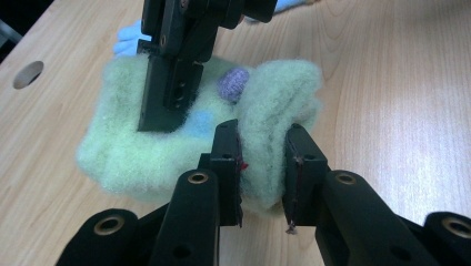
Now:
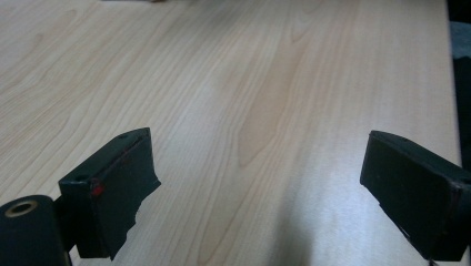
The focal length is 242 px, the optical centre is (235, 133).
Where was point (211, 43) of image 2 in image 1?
hidden
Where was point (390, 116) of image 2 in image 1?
[465, 157]
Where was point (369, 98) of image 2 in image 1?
[431, 135]
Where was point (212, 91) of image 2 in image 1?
hidden
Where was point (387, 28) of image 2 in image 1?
[435, 32]
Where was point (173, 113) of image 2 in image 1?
hidden
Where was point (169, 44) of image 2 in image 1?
hidden
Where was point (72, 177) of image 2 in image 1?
on the gripper
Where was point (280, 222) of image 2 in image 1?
out of view
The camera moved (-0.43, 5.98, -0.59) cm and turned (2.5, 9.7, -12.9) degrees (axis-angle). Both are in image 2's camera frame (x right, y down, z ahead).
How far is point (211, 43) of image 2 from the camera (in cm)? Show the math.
In image 1: hidden, so can't triangulate
Depth ≈ 21.3 cm
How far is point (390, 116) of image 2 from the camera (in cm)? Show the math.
In image 1: (465, 157)
Lens distortion: small
Without the rotation = (465, 157) rotated by (-2.5, -9.7, 12.9) degrees = (389, 205)
Disparity in y = 205 - 116 = 89 px
Pixels from centre = 205 - 133 = 72 px
Depth = (focal length × move down - pixels from centre × move ahead) / disparity = (242 × 5.98 - 72 × (-0.59)) / 89 = (1447.16 - (-42.48)) / 89 = 1489.64 / 89 = 16.7 cm
